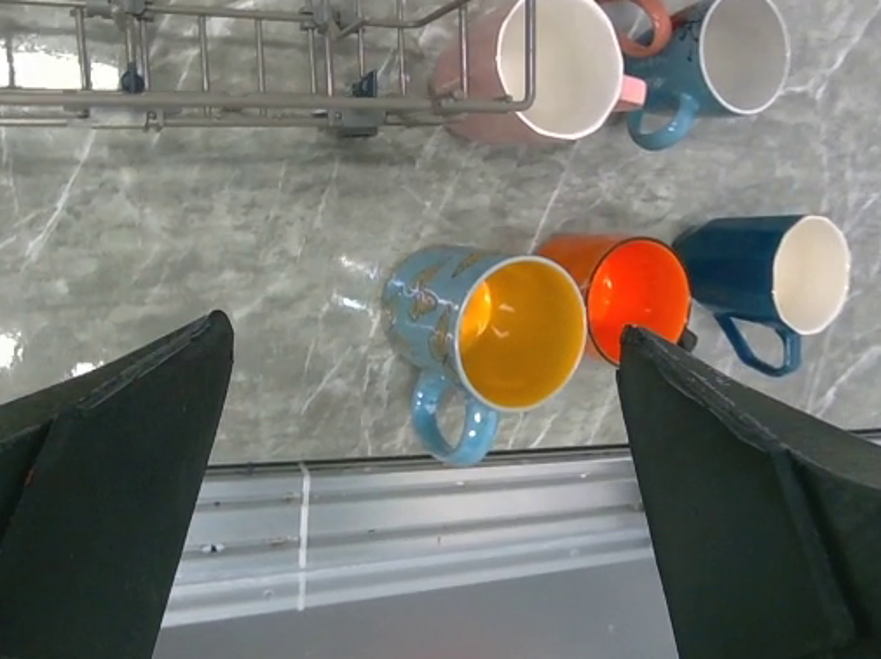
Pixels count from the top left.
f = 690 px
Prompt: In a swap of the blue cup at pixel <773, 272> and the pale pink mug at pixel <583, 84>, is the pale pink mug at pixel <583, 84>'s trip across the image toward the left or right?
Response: right

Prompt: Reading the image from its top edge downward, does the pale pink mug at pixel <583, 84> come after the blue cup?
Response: no

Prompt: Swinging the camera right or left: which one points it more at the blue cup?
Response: right

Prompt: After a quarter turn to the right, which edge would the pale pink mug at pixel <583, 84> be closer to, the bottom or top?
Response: bottom

